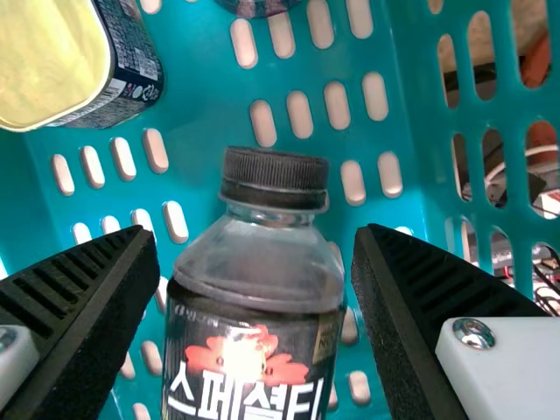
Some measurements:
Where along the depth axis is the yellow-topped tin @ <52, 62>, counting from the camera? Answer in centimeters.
11.7 cm.
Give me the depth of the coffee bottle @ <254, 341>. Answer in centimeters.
Roughly 10.6 cm.
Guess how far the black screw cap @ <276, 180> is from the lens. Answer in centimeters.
Roughly 11.4 cm.
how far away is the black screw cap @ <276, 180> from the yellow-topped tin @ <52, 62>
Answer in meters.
roughly 0.088 m
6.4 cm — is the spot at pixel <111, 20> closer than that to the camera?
No.
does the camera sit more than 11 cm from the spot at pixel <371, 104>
Yes.
